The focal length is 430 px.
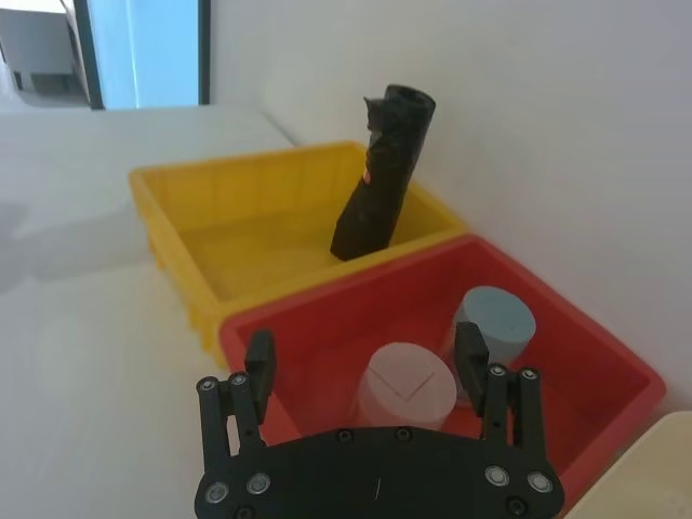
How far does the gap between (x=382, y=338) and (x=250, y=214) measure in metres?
0.187

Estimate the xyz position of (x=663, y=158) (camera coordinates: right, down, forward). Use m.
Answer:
(0.194, -0.062, 0.258)

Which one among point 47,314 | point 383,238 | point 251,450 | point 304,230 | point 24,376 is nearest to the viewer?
point 251,450

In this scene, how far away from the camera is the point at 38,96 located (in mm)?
1733

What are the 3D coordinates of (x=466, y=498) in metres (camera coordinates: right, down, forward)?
(0.026, 0.053, 0.094)

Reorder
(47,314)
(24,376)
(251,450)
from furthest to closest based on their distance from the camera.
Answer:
(47,314) → (24,376) → (251,450)

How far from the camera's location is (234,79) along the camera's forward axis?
2.312ft

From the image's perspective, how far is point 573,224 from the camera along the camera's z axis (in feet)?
1.023

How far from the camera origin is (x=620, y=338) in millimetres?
302

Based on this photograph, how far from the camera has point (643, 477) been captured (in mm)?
273

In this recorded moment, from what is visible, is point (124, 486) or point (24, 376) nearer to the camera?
point (124, 486)

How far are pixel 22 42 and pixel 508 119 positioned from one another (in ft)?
6.653

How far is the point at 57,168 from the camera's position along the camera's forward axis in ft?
1.400

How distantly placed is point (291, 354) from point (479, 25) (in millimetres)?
292

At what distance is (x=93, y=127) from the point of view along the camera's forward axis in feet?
1.643

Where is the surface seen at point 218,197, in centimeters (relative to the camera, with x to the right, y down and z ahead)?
(-11.9, -5.7, 39.2)

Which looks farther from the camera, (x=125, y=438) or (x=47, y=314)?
(x=47, y=314)

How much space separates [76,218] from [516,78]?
38.9cm

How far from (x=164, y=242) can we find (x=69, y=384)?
0.354ft

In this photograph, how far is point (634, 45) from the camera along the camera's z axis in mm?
257

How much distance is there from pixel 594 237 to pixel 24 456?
0.386 metres

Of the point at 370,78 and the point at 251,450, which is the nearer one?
the point at 251,450

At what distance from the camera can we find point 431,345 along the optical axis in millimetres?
342
